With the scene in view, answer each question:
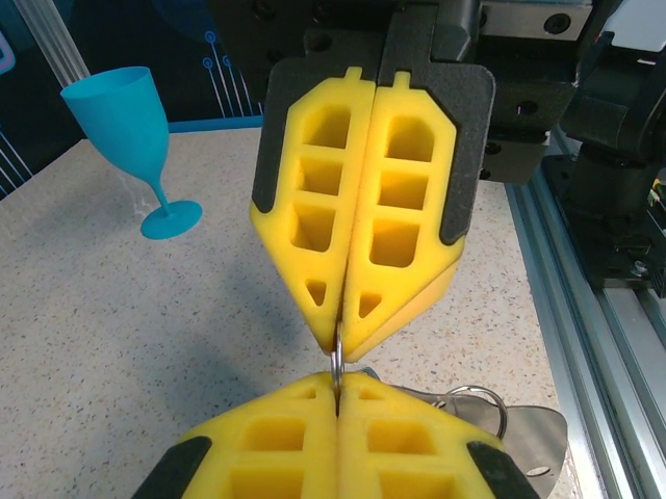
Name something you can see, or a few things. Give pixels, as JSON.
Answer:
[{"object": "keyring", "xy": [336, 362]}]

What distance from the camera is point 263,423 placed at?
72 mm

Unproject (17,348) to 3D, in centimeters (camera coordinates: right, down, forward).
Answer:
(-28.6, 9.1, 36.3)

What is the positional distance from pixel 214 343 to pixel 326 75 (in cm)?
28.6

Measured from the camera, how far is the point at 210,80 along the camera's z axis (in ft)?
2.270

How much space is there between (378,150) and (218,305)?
1.019 feet

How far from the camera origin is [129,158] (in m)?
0.403

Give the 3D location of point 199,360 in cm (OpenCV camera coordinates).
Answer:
(-10.8, 9.0, 32.5)

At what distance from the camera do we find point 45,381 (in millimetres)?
331

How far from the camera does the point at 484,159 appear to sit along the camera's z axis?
0.136m

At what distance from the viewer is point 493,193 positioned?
17.07 inches

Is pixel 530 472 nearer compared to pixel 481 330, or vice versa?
pixel 530 472

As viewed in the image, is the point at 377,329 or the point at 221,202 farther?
the point at 221,202

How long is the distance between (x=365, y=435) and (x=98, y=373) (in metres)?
0.337

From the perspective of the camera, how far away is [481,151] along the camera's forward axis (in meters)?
0.086

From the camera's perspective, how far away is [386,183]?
3.66 inches

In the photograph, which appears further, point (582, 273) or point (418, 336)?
point (582, 273)

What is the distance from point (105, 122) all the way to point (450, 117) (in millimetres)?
376
